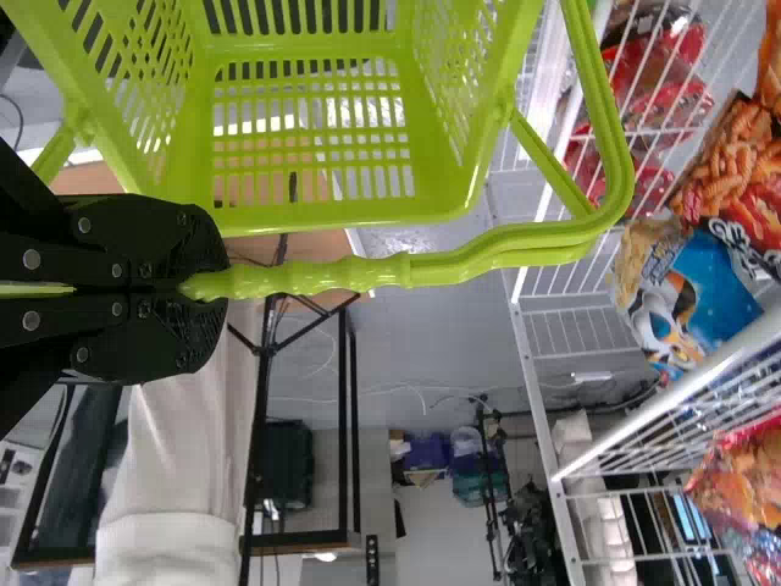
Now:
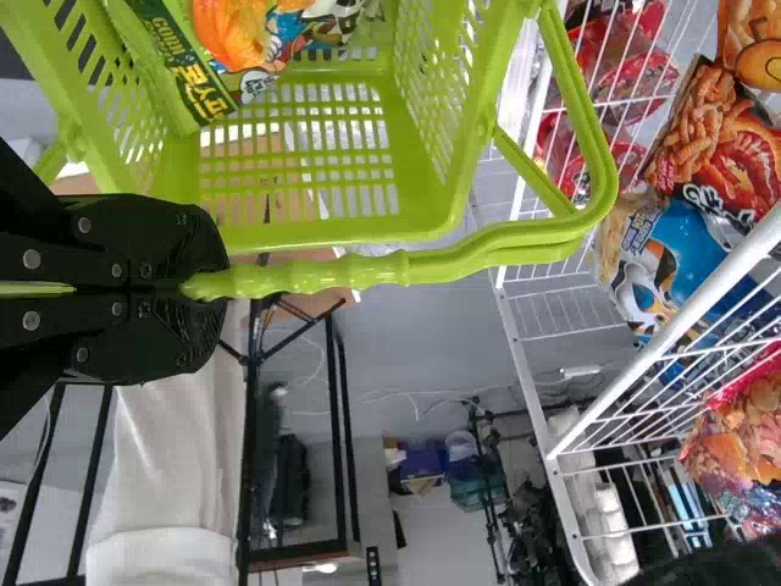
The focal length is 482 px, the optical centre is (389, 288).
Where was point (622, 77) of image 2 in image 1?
[656, 104]
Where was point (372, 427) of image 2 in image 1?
[379, 418]
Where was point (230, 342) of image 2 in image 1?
[244, 332]
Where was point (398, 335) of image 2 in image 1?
[410, 330]
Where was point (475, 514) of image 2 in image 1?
[475, 510]
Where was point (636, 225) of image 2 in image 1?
[657, 254]
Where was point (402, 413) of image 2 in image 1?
[409, 406]
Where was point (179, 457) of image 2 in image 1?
[189, 443]
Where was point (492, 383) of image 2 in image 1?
[502, 383]
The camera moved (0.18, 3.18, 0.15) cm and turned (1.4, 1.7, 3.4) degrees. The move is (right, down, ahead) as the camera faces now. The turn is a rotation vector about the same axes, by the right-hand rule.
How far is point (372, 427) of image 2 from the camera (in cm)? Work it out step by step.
Match in image 1: (379, 418)
Lens distortion: small
Without the rotation = (379, 418) rotated by (-1.4, -1.7, -3.4) degrees = (373, 432)
Shift in y = 432 - 427 = 5 px, too small to triangulate
Depth ≈ 350.9 cm
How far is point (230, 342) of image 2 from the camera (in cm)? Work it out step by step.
Match in image 1: (244, 332)
Lens distortion: small
Without the rotation = (244, 332) rotated by (-1.4, -1.7, -3.4) degrees = (231, 353)
Shift in y = 353 - 342 = 11 px
Pixels from centre = 353 - 288 = 65 px
Depth = (focal length · move down - pixels from centre · move ahead) / shift = (482 · 3.18 - 65 · 0.15) / 11 = (1532.76 - 9.75) / 11 = 1523.01 / 11 = 138.5 cm
